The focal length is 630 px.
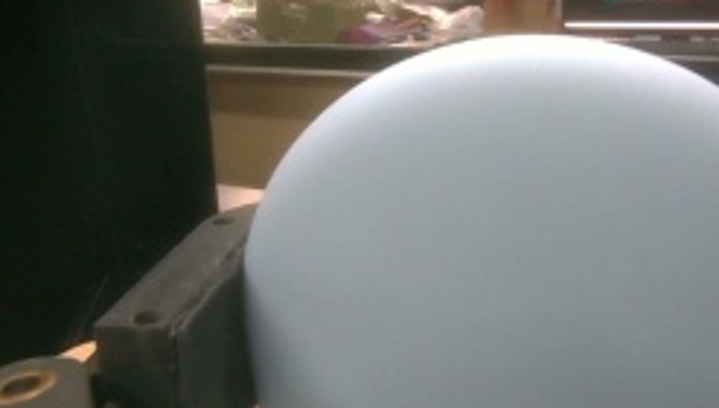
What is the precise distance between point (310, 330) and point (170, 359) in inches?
0.59

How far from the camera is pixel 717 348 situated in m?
0.063

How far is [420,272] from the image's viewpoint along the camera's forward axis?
6.9cm

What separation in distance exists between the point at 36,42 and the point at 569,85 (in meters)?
1.359

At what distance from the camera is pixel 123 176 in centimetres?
133.7

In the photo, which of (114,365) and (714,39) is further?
(714,39)

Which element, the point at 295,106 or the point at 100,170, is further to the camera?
the point at 295,106

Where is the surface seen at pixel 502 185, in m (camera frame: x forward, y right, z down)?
(0.067, 0.016, -0.002)

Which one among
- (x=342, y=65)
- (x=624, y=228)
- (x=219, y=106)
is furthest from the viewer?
(x=219, y=106)

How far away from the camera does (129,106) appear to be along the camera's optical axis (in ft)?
4.284

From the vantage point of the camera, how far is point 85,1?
1243 millimetres

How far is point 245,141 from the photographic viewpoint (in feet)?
6.248

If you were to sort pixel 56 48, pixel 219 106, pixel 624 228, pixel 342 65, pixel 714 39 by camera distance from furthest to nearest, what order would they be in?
pixel 219 106 → pixel 714 39 → pixel 56 48 → pixel 342 65 → pixel 624 228

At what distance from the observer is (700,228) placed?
63mm

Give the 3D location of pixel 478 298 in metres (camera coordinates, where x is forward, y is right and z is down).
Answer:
(0.067, 0.013, 0.010)

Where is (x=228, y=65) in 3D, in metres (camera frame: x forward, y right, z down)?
(1.189, -0.231, -0.251)

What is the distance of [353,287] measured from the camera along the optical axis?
0.072 m

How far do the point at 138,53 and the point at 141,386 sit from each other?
1312 millimetres

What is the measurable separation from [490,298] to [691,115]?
3.1cm

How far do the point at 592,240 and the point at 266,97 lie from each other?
5.914 feet

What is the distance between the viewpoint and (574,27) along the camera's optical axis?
65.21 inches

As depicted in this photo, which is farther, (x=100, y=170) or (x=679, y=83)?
(x=100, y=170)
